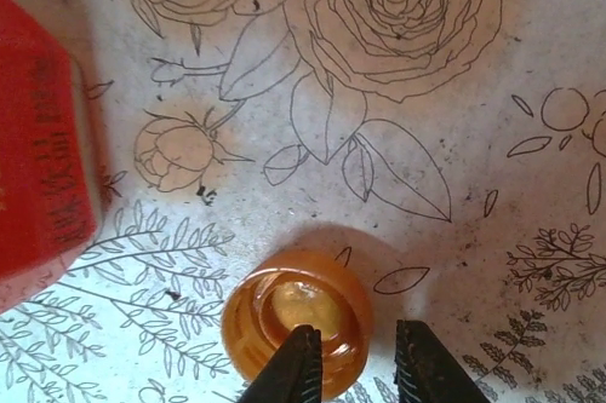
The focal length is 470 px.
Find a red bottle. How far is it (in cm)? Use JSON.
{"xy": [28, 180], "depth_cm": 8.1}
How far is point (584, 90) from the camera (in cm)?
8.4
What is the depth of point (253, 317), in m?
0.105
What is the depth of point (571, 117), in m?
0.086
